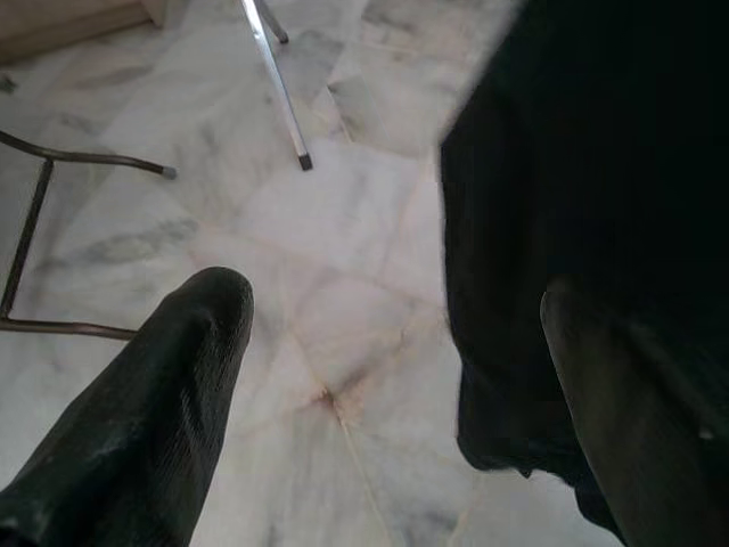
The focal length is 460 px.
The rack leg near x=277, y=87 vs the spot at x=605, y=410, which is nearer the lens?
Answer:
the spot at x=605, y=410
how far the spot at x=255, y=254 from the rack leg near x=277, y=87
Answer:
32.1 centimeters
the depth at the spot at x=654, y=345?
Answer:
6.7 centimeters
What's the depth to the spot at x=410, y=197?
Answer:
86.8 centimeters
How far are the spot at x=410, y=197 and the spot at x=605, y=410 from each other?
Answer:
81.2 centimeters
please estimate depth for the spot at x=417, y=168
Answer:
89.4 centimeters
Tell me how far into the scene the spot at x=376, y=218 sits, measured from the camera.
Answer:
86.2 centimeters
